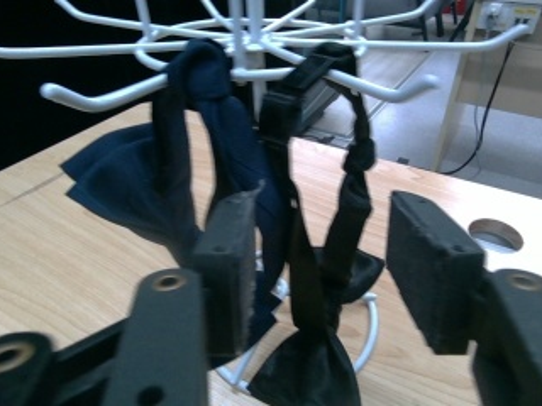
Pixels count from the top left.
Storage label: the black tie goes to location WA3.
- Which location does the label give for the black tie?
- WA3
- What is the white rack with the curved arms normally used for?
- Hanging things up
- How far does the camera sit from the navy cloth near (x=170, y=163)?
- About 13.7cm.
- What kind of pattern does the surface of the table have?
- The table has a light wood-grain pattern.
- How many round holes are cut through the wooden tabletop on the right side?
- One hole
